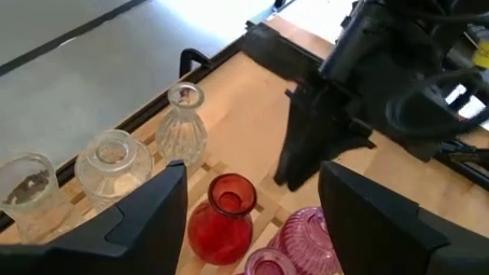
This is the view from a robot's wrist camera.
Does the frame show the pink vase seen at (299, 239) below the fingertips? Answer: yes
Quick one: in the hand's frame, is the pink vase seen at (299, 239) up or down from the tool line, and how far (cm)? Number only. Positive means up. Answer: -15.0
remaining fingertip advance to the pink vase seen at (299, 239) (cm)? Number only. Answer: 15.0
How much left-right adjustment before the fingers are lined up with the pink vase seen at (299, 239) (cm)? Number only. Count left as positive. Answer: -5.8
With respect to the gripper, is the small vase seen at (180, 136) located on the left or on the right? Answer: left
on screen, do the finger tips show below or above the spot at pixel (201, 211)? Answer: above
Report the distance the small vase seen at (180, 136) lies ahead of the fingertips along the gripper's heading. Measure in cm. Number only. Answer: 26.8
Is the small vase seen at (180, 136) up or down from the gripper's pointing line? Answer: down
